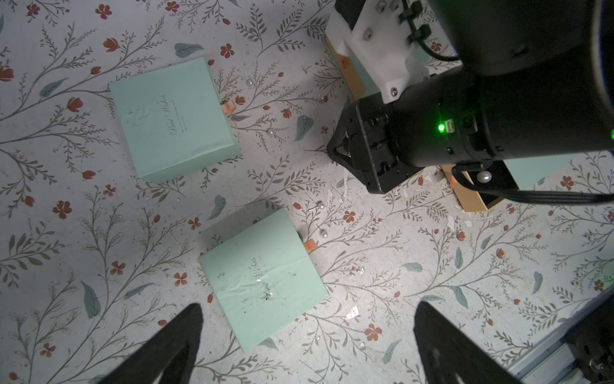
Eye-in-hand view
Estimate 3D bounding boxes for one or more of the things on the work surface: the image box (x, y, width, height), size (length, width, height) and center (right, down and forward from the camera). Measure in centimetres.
1. mint green box: [110, 58, 130, 125]; [9.6, 9.1, 3.7]; [-13.0, -6.5, 22.3] cm

